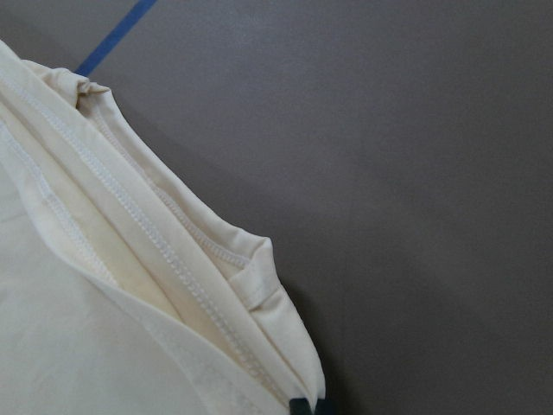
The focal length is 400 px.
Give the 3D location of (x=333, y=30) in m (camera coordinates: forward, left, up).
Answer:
(0.222, -0.031, 0.097)

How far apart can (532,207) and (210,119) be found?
6.76 inches

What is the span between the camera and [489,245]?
0.187m

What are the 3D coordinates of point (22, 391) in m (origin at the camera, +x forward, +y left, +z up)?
(0.218, 0.140, -0.101)

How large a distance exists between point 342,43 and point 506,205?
119mm

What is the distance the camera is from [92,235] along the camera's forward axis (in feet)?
0.649

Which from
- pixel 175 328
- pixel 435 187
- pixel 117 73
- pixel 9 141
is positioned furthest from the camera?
pixel 117 73

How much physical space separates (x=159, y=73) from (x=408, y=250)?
0.584ft

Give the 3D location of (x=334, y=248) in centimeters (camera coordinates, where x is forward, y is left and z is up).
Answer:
(20.4, -2.9, -2.2)

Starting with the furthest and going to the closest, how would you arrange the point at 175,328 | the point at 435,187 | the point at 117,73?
the point at 117,73 → the point at 435,187 → the point at 175,328

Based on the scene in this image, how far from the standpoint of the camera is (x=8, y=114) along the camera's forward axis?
22.6 centimetres

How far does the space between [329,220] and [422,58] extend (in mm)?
97

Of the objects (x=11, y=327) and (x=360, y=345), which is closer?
(x=360, y=345)

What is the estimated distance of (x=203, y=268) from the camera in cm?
18.4

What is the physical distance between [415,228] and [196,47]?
0.164 metres

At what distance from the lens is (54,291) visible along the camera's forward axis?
21.9 centimetres

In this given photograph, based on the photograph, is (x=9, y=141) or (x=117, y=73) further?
(x=117, y=73)

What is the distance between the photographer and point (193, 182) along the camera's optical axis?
0.227 meters

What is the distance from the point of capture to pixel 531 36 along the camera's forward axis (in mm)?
195

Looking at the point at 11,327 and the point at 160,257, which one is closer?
the point at 160,257

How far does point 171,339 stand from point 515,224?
166 mm

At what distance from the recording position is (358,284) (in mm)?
199

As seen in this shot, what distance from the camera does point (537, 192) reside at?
185 millimetres
